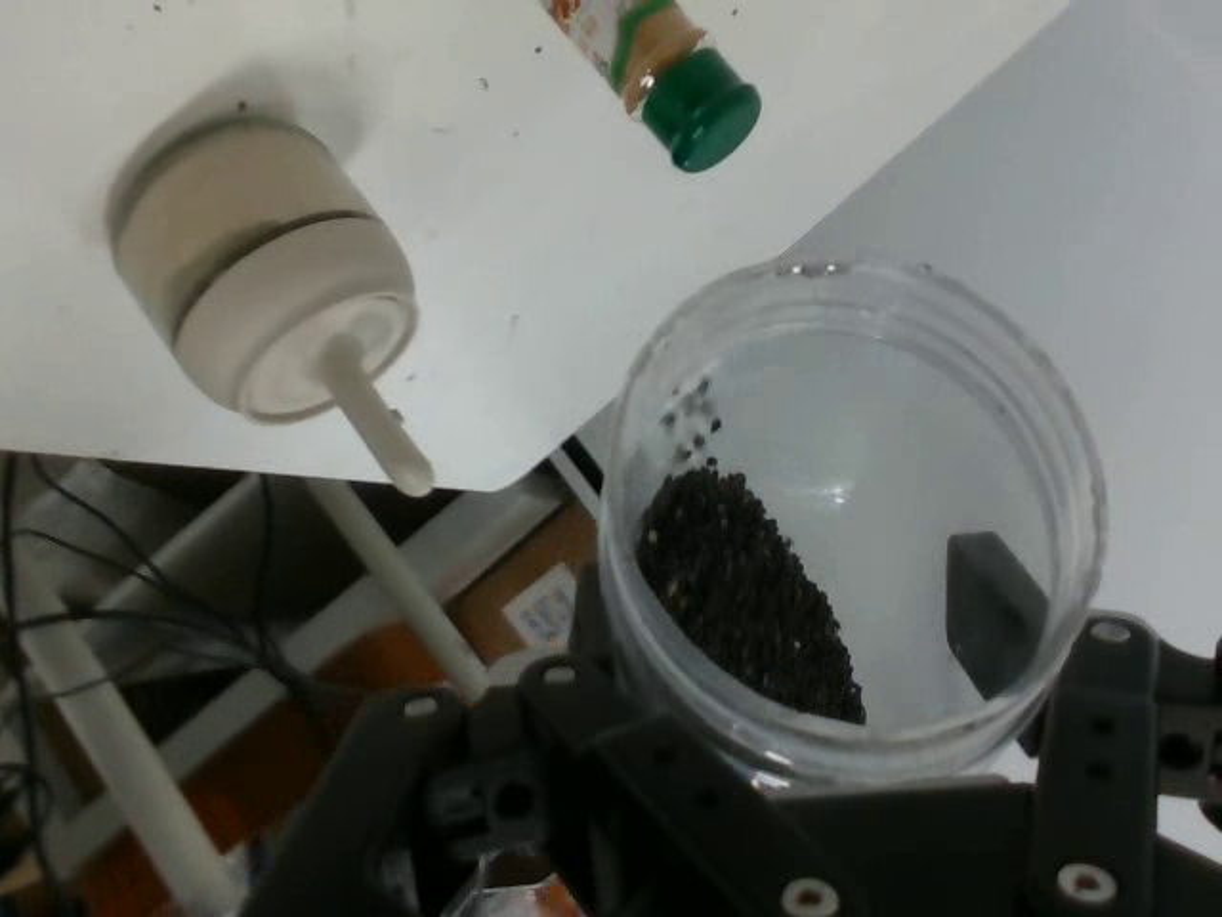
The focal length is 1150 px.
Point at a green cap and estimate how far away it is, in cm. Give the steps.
Location: (701, 109)
Edge pixels: (663, 74), (735, 146)
Size in pixels = √((735 - 663)² + (146 - 74)²) = 102 px
Real size ≈ 3.5 cm
Depth = focal length · real size / size in pixels = 1150 · 3.5 / 102 = 39.5 cm
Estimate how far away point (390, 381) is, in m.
0.631
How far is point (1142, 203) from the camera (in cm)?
104.0
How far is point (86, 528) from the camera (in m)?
1.575
